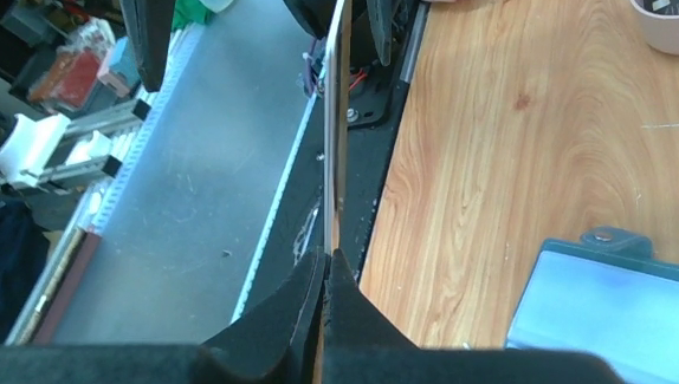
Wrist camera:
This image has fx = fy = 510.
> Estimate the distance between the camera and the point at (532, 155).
0.378 meters
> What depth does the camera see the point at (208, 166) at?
0.639 meters
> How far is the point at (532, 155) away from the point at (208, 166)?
0.404 meters
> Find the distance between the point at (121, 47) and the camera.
3.298 meters
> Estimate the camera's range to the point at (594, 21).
0.407 meters
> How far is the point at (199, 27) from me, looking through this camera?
0.903 meters
